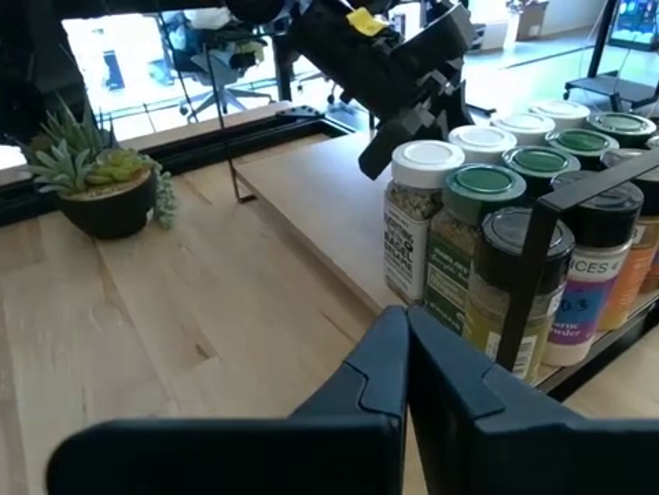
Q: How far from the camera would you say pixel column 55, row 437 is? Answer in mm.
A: 306 millimetres
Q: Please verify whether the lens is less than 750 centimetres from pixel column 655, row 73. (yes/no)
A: yes
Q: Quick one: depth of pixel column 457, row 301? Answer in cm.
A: 26.4 centimetres
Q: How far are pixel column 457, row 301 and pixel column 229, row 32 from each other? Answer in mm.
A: 2907 millimetres
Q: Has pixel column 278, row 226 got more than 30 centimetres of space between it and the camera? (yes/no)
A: yes
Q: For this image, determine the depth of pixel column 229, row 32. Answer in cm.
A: 275.4 centimetres
